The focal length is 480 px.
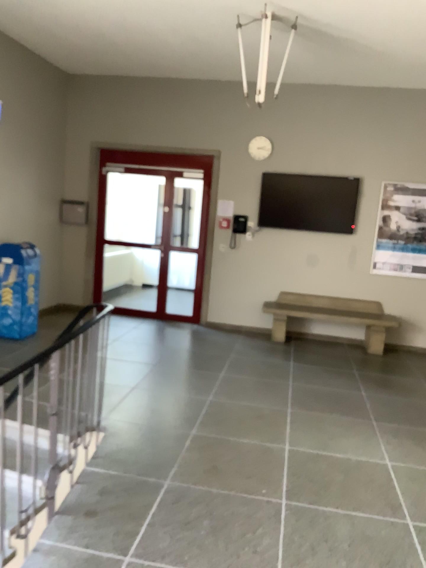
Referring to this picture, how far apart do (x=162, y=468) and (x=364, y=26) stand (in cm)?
401

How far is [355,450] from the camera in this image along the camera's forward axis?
11.2 feet

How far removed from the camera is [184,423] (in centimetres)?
361

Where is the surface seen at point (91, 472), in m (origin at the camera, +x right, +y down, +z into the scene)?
(-0.73, 1.17, 2.87)

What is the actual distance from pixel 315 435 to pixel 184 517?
1408mm

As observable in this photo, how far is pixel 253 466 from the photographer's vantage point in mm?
3082

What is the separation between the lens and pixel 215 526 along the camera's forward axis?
97.4 inches

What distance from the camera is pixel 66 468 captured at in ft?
8.78

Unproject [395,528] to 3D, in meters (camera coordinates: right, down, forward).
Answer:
(0.98, 1.35, 2.58)

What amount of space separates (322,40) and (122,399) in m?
3.87

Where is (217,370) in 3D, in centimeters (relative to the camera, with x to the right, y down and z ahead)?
(5, 95, 489)

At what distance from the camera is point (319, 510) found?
8.79 ft

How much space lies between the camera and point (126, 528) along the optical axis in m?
2.40

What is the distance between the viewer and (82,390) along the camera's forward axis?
2809mm

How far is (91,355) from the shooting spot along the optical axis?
2.83m
